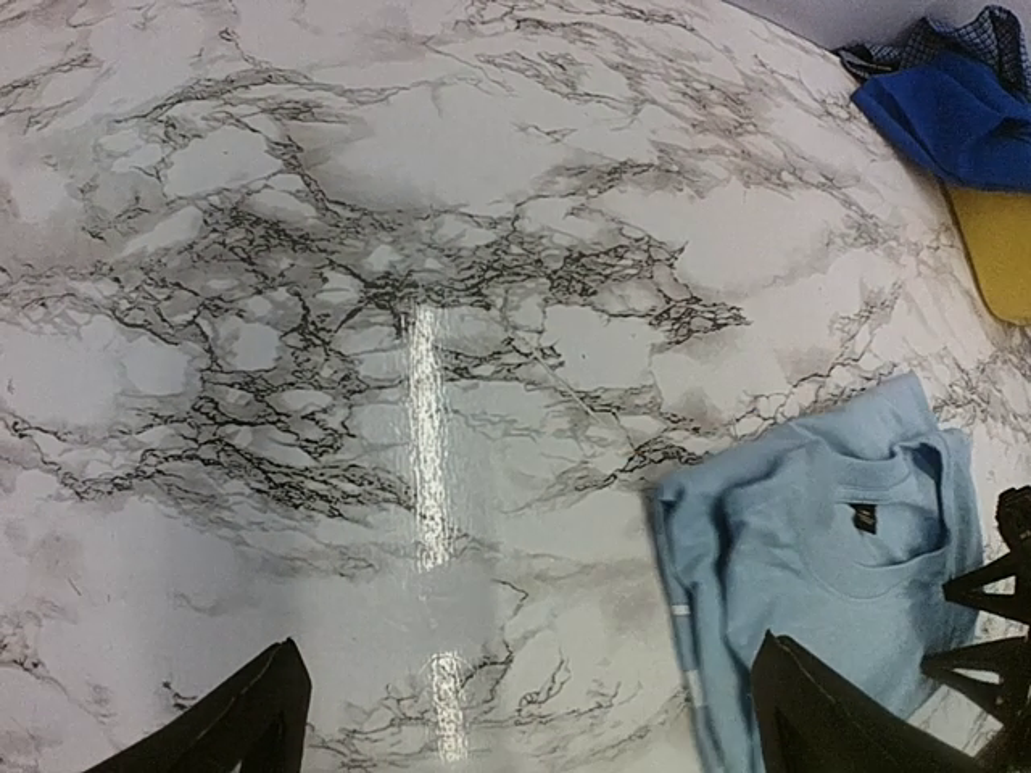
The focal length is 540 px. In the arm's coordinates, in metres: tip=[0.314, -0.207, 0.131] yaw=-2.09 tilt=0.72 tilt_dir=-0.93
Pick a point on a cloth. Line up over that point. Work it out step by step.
Cloth: pixel (764, 548)
Spot straight below the gripper: (431, 594)
Gap right in the image ≈ 0.165 m
Gap up in the image ≈ 0.010 m
Image right, in the arm's axes = (cos(yaw), sin(yaw)) = (cos(-2.09), sin(-2.09)) = (-0.496, -0.868)
Image up, in the arm's axes = (-sin(yaw), cos(yaw)) = (0.868, -0.496)
Move = gap right × image right + gap up × image up = 0.165 × (-0.496, -0.868) + 0.010 × (0.868, -0.496) = (-0.073, -0.148) m
New position = tip + move = (0.314, -0.207) + (-0.073, -0.148) = (0.241, -0.355) m
Distance to move = √((-0.073)² + (-0.148)²) = 0.165 m
Already lined up (within 0.02 m)? 0.165 ≥ 0.02, so no
